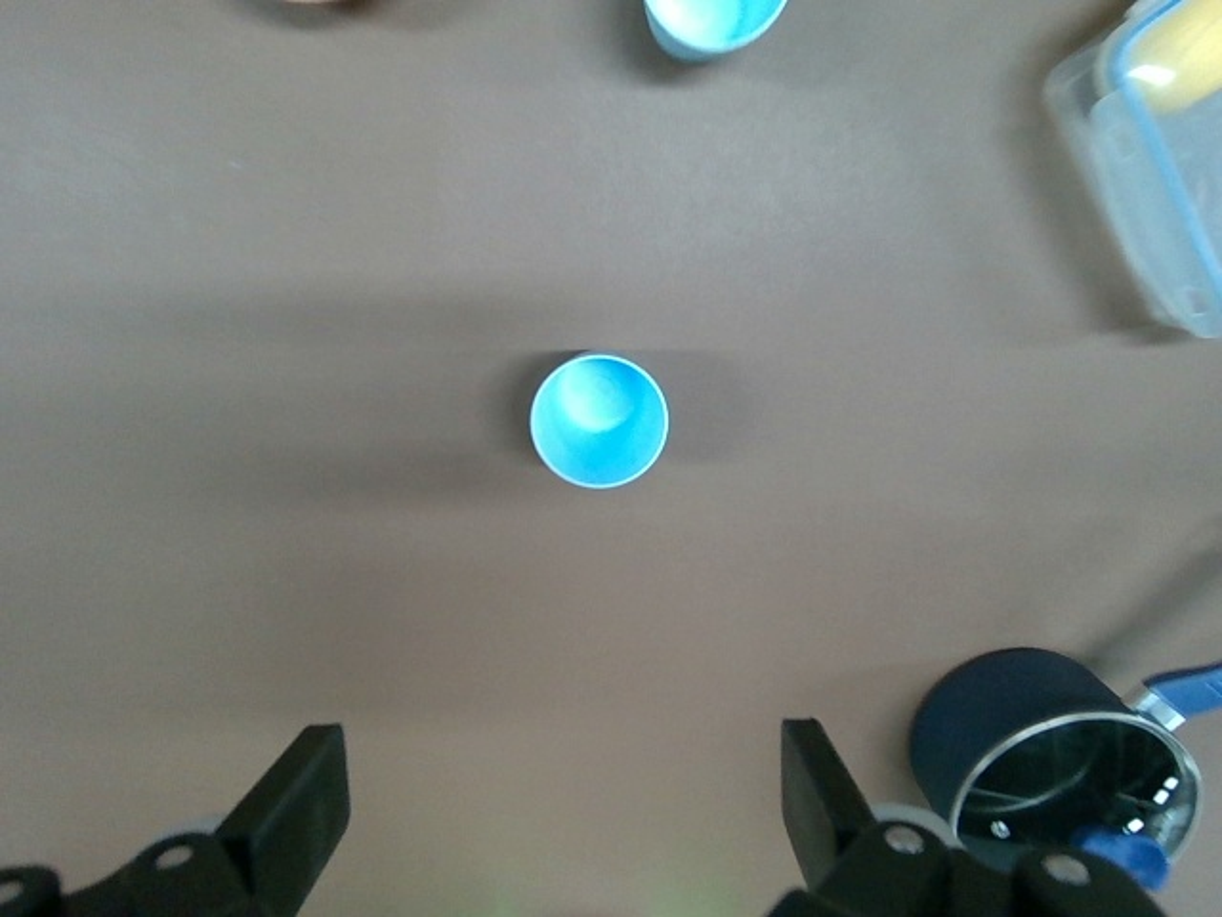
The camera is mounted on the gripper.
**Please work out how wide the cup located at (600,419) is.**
Somewhere near 82 mm.

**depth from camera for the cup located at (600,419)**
About 478 mm from the camera.

